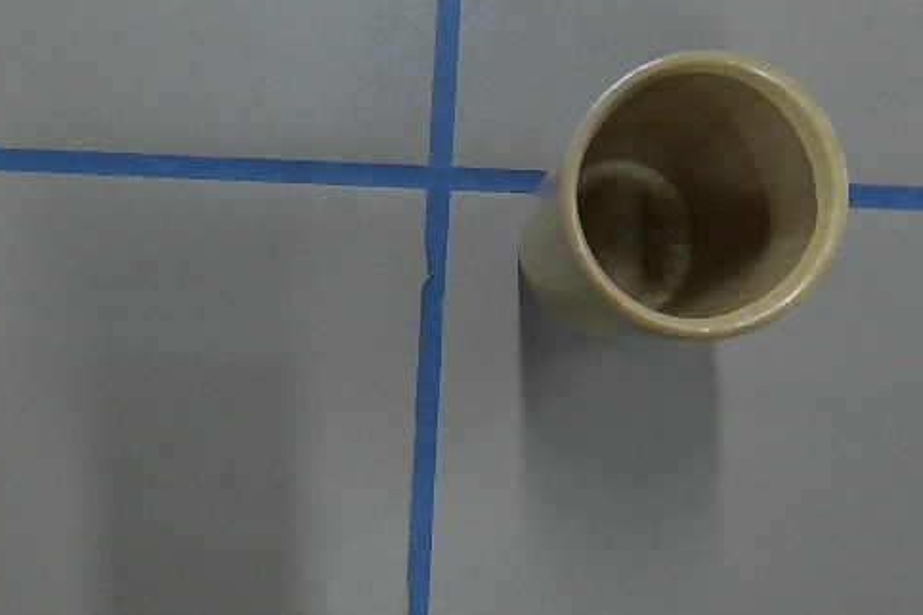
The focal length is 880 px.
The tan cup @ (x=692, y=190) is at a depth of 365 mm.
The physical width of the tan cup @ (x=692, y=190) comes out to 82 mm.
